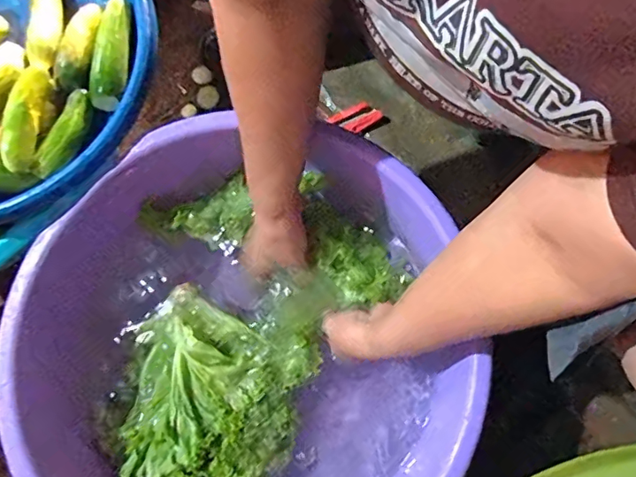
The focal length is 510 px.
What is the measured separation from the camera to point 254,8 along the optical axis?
0.345 m

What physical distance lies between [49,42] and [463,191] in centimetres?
50.2

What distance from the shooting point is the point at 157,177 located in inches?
20.74

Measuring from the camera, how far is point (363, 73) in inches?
25.83

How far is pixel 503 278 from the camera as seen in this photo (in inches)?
12.87

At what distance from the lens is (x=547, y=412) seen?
0.610 meters

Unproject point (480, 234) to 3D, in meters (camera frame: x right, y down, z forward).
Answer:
(0.114, -0.003, 0.348)

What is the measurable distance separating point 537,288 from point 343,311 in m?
0.249

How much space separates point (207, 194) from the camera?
0.570m

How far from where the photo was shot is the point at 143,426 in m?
0.510

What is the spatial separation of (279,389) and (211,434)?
7.6cm

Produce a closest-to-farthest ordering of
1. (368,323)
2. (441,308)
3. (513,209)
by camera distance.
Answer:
1. (513,209)
2. (441,308)
3. (368,323)

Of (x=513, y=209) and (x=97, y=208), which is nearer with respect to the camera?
(x=513, y=209)

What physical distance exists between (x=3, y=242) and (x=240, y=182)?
244mm

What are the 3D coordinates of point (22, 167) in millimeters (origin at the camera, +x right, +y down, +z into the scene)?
(-285, -69, 502)

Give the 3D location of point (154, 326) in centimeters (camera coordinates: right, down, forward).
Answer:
(-17.1, 9.2, 54.2)

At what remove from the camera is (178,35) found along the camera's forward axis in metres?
0.749

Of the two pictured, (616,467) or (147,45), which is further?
(147,45)

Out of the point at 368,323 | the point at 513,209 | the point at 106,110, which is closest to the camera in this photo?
the point at 513,209

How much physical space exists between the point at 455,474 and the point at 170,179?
15.29 inches

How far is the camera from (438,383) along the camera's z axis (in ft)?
1.673

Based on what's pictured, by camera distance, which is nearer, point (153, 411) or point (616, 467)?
point (616, 467)

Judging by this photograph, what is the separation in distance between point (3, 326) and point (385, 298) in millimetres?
354
